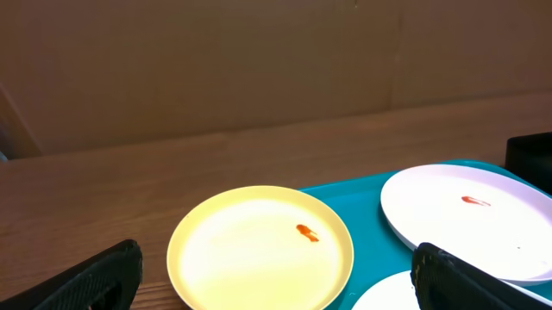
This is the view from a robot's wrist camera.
Which is closest to the gripper fingers — the yellow-green plate seen at (261, 248) or the white plate seen at (470, 219)? Answer in a sentence. Answer: In the comparison of the yellow-green plate seen at (261, 248) and the white plate seen at (470, 219), the gripper's nearest is the yellow-green plate.
